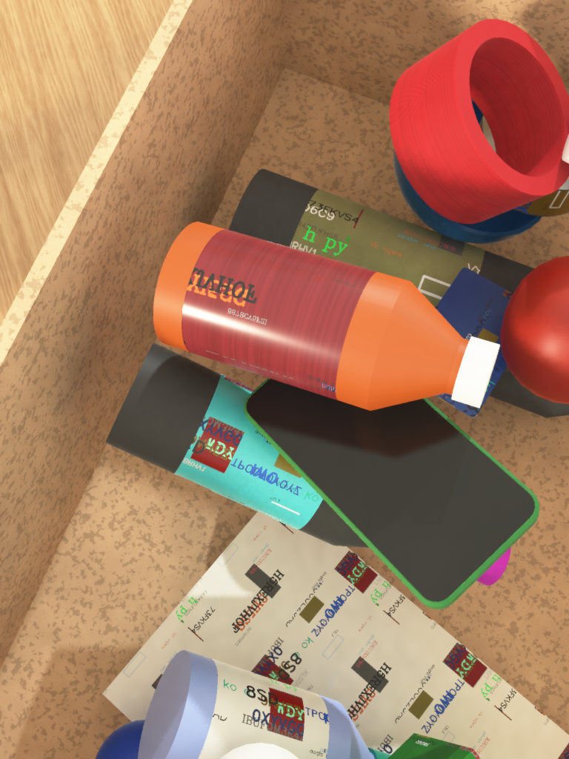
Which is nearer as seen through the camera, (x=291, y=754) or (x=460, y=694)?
(x=291, y=754)

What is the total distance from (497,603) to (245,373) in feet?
0.747

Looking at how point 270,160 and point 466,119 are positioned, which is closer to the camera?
point 466,119

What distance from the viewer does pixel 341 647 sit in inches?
20.28

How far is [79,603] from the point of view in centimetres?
53.9

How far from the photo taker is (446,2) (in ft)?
1.738

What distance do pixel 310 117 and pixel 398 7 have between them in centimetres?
11.7

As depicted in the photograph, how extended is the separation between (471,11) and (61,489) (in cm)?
39.4

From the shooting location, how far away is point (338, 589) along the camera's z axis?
1.721 feet

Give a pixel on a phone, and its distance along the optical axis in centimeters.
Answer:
(401, 484), 39.1 centimeters

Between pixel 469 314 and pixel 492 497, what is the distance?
0.510 ft

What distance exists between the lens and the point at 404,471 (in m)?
0.393

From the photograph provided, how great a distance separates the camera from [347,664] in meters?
0.512

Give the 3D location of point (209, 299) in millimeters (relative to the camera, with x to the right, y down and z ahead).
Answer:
(-34, -36, 379)

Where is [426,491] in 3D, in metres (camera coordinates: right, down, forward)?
(0.066, 0.052, 0.386)

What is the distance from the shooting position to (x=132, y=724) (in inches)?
18.50

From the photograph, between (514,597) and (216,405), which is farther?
(514,597)

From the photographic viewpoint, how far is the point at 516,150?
48.6 cm
